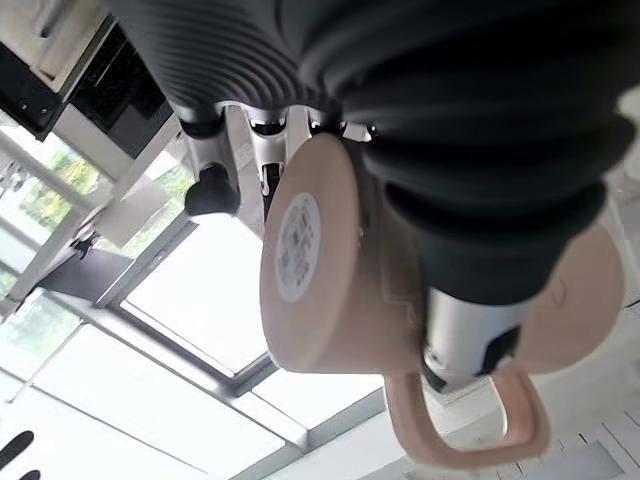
Give me the depth of point x=514, y=386.
Options: 0.23 m | 0.12 m
0.12 m
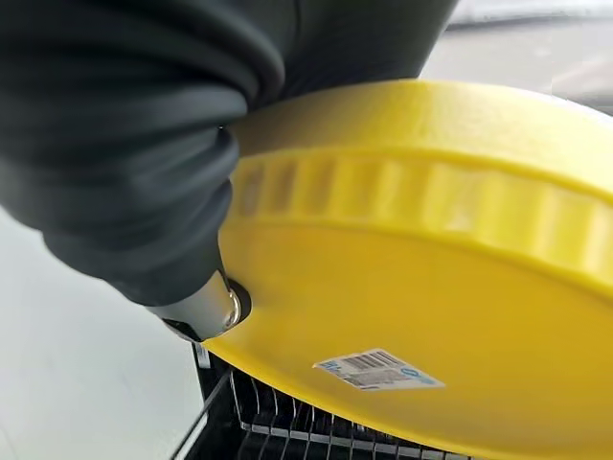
Give me the depth of point x=469, y=415.
Options: 0.09 m | 0.15 m
0.15 m
